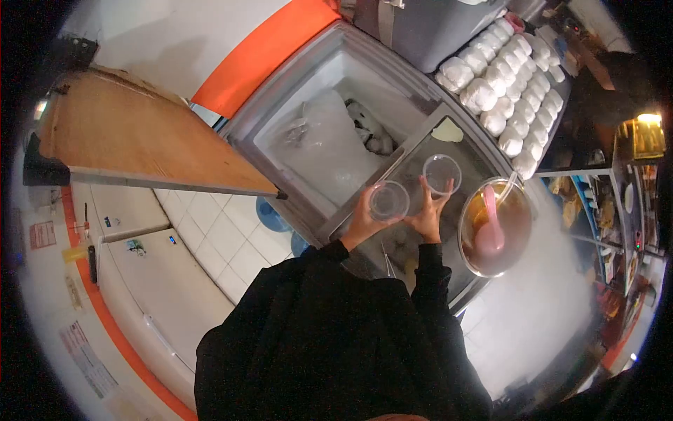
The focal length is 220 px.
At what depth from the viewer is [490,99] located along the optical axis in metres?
0.405

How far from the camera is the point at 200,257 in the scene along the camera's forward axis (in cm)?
149.3

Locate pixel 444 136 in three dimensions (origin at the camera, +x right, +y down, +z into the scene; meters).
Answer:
(0.269, -0.180, 0.504)

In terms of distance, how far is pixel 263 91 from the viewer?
54.5 centimetres

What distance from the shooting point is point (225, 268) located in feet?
4.820

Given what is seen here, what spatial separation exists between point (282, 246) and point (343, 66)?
4.161 feet

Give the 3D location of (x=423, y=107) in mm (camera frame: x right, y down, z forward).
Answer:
(227, -273, 529)

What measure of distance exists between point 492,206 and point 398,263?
517 millimetres

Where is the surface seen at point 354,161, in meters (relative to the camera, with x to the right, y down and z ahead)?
(0.046, -0.160, 0.783)

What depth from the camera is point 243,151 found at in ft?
1.946

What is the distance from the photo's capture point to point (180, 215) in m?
1.501

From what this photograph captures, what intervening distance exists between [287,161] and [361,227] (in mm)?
367

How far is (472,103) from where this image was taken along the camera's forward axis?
451mm

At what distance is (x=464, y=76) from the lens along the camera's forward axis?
0.407m

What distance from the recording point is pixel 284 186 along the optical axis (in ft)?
1.911
